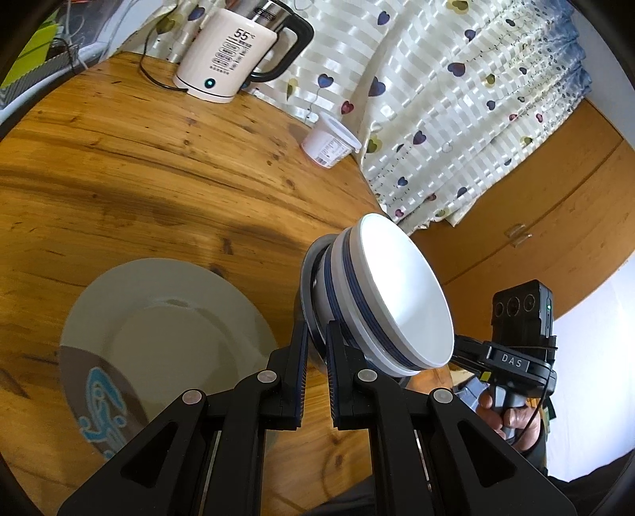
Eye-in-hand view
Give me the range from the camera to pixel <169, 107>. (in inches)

10.5 in.

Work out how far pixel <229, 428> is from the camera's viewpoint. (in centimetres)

5.3 cm.

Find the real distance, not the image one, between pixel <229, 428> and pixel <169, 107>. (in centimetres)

41.4 cm.

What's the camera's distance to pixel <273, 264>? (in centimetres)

25.9 cm.

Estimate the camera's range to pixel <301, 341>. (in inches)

4.0 in.

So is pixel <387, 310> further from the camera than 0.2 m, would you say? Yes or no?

No.

